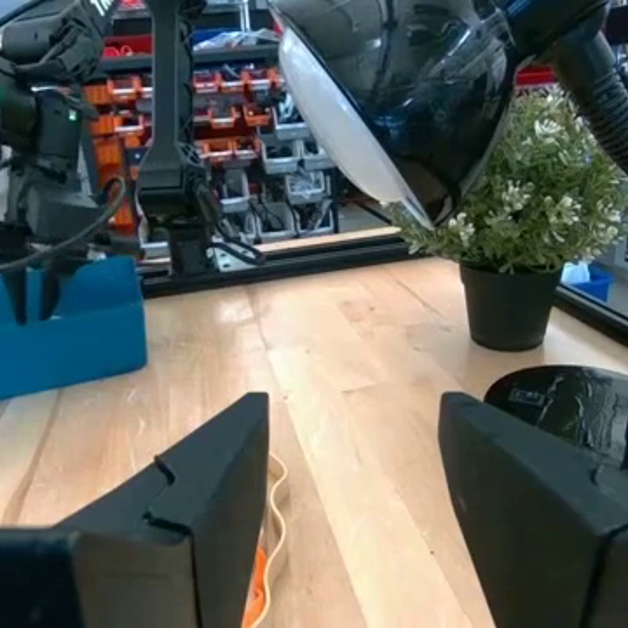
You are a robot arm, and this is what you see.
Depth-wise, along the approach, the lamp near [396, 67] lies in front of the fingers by 15.3 centimeters.
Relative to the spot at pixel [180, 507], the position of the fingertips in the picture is higher.
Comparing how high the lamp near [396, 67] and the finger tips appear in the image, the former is higher.
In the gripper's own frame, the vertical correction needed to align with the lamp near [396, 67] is 7.0 centimeters up.
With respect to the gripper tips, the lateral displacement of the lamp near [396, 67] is 2.9 centimeters right.
